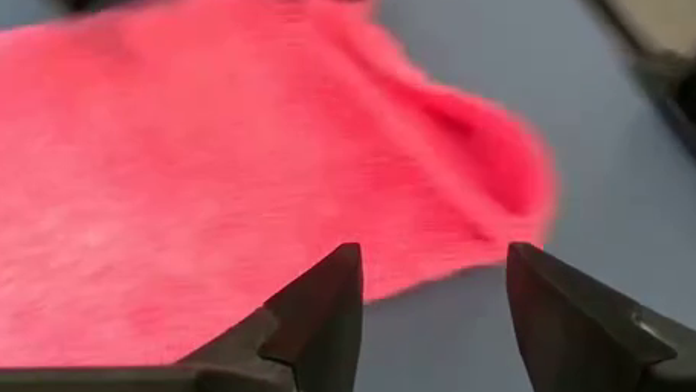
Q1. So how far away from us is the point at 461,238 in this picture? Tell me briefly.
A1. Looks like 7.1 inches.

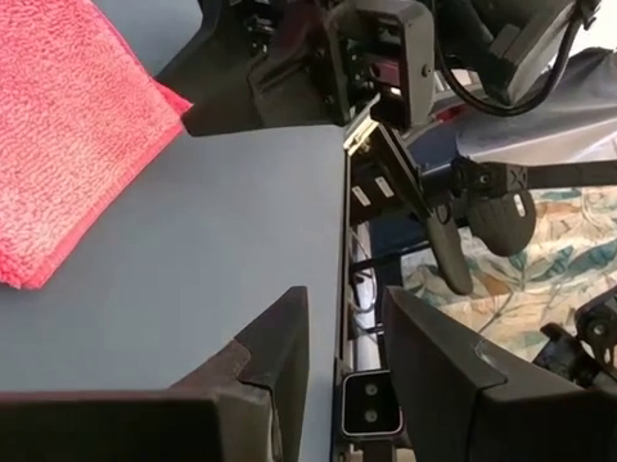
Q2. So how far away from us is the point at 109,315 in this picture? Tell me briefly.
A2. Looks like 7.2 inches.

